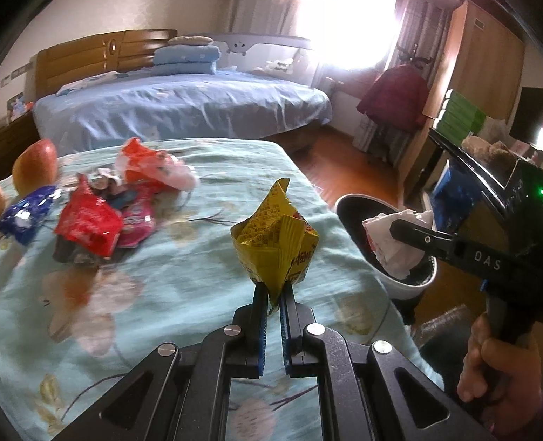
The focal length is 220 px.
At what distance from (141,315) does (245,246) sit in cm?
10.3

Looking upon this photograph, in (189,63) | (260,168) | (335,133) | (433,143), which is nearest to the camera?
(260,168)

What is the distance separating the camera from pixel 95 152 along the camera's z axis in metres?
0.28

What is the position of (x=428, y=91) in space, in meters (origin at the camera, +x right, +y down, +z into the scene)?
(1.373, -1.179, 1.277)

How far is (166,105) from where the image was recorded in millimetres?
456

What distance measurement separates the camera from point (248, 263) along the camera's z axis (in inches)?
4.51

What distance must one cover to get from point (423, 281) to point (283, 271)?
28.8 cm

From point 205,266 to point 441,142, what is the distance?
4.212ft

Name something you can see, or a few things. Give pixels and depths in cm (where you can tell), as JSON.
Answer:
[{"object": "blue bed", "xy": [182, 102], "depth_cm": 49.7}, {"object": "teal bedspread", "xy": [165, 291], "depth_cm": 14.9}, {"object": "wardrobe", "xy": [480, 70]}, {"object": "yellow snack wrapper", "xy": [275, 242], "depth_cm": 10.4}, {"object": "bin", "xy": [403, 287], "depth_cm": 22.1}, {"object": "tissue", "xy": [393, 242], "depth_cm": 17.1}]

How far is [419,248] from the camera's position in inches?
5.60

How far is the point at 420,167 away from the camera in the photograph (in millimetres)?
1094

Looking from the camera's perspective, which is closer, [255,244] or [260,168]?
[255,244]

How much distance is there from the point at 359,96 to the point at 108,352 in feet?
8.82

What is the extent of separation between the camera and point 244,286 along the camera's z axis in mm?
167

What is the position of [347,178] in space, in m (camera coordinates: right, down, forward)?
(0.560, -0.320, 1.522)

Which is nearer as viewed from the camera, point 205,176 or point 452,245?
point 452,245

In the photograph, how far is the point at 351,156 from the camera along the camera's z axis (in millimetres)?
1917

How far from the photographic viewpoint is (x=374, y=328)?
0.507ft
